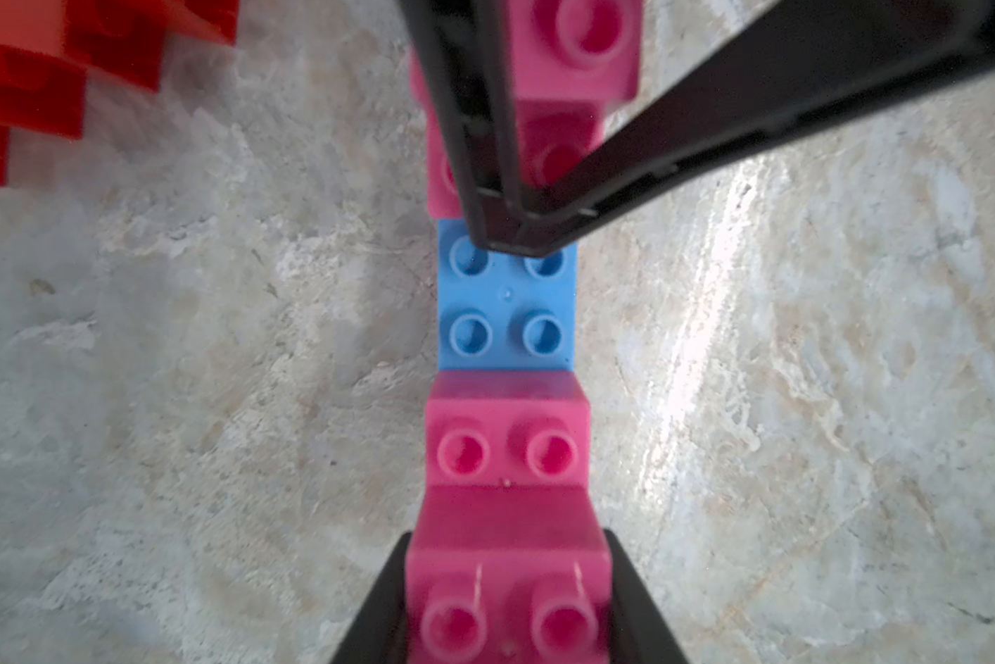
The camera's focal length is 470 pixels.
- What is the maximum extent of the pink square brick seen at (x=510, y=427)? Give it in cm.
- Around 3.1cm, longest side.
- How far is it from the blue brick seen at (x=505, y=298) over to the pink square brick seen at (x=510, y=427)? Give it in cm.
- Roughly 2.7cm in a straight line.
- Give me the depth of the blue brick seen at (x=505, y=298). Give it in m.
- 0.104m from the camera.
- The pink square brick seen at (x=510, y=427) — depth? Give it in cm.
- It's 8.9cm away.
